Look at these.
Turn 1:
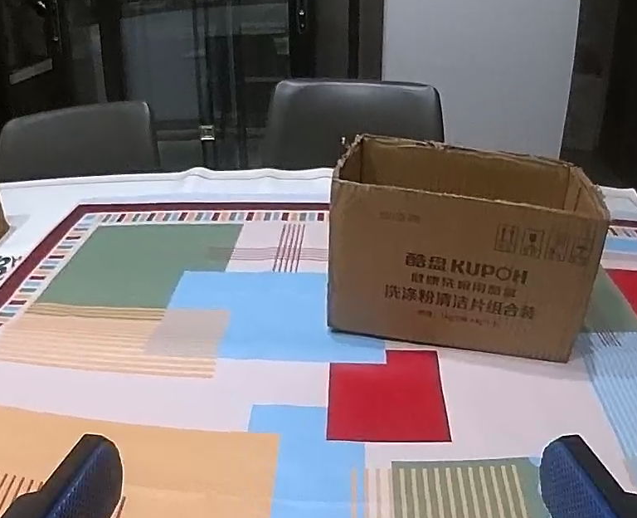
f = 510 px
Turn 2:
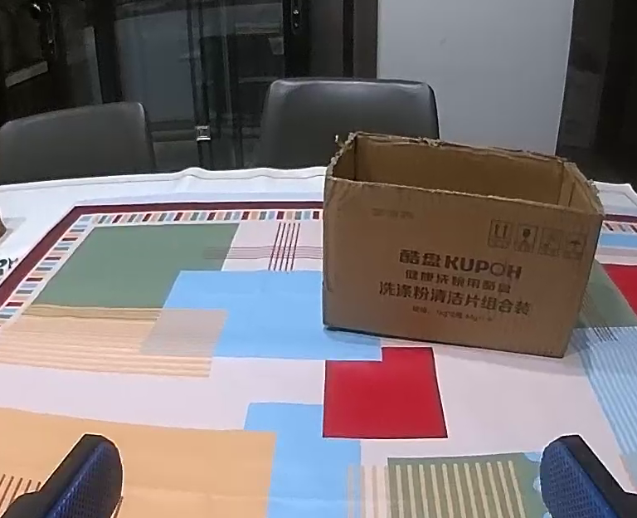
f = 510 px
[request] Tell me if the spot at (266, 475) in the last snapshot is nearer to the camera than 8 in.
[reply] No.
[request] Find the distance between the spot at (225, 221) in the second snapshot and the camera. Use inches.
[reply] ~27.4 in.
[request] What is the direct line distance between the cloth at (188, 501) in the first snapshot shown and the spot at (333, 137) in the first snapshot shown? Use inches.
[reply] ~34.4 in.
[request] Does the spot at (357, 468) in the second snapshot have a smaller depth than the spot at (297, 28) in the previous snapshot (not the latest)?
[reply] Yes.
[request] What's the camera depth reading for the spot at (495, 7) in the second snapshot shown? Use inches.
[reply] ~51.6 in.
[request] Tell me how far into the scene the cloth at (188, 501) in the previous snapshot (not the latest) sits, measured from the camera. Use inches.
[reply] ~12.6 in.
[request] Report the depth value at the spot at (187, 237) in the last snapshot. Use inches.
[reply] ~26.0 in.
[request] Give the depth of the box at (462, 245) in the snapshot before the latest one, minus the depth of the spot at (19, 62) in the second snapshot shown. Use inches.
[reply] -55.6 in.
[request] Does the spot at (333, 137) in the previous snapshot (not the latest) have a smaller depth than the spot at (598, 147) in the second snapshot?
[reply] Yes.
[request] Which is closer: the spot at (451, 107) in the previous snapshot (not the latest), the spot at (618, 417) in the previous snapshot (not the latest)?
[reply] The spot at (618, 417) in the previous snapshot (not the latest).
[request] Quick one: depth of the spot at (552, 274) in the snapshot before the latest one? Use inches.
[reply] ~15.4 in.
